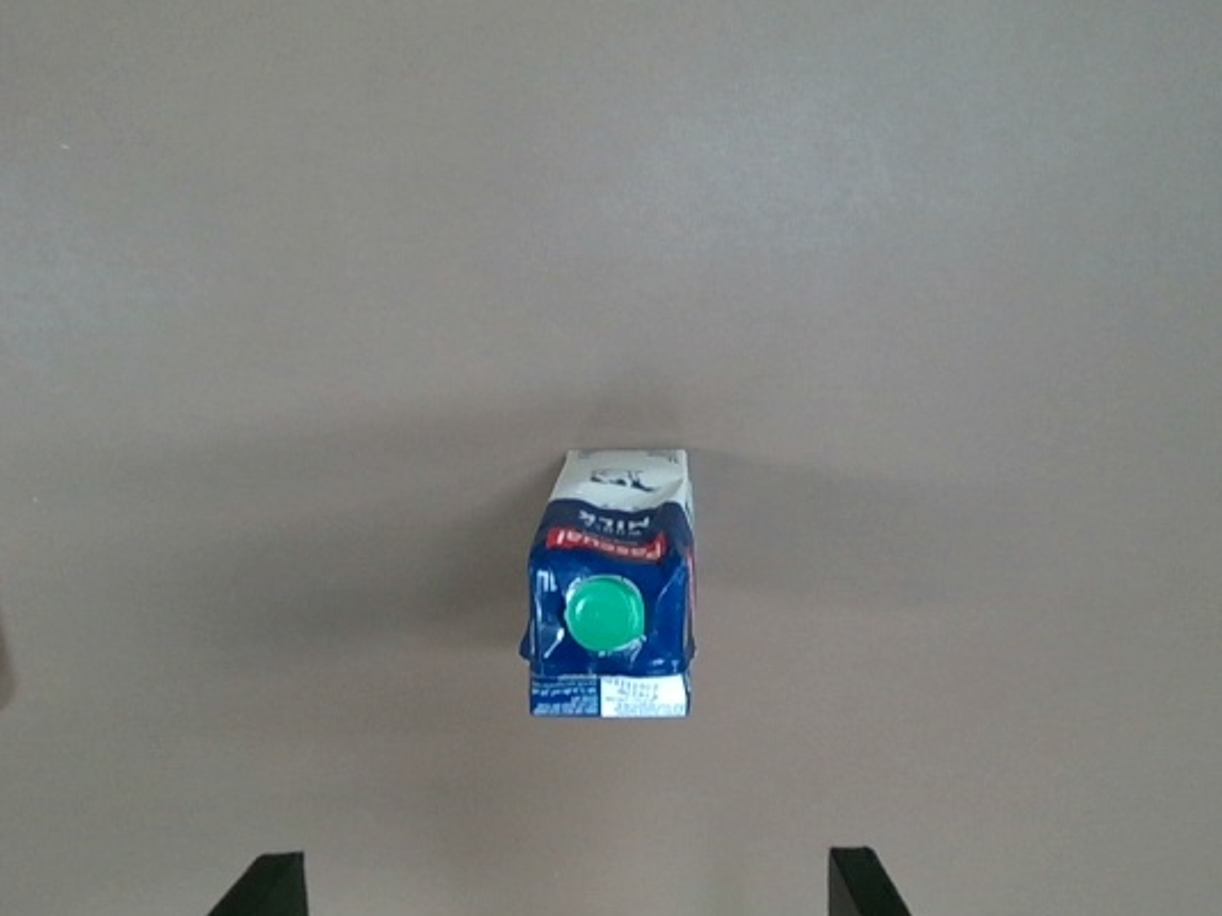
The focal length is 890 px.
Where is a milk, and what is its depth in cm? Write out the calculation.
Location: (611, 611)
Edges: (531, 583), (693, 583)
Span in the image = 693 − 531 = 162 px
True span ≈ 7.1 cm
Depth = focal length × true span / span in the image = 890 × 7.1 / 162 = 39.0 cm
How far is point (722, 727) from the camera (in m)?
0.61
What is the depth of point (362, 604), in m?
0.60
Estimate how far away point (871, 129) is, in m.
0.50
